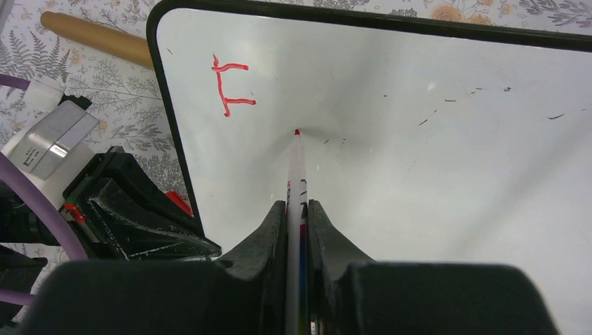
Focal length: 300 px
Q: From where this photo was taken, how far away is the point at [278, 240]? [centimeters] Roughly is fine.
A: Approximately 9 cm.
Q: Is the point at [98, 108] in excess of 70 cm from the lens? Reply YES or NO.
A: NO.
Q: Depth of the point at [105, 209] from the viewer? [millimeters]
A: Estimated at 227 mm.
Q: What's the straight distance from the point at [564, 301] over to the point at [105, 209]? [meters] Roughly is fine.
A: Estimated: 0.38 m.
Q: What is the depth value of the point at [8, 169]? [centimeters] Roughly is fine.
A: Roughly 13 cm.
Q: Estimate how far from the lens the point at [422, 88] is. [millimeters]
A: It's about 160 mm away.
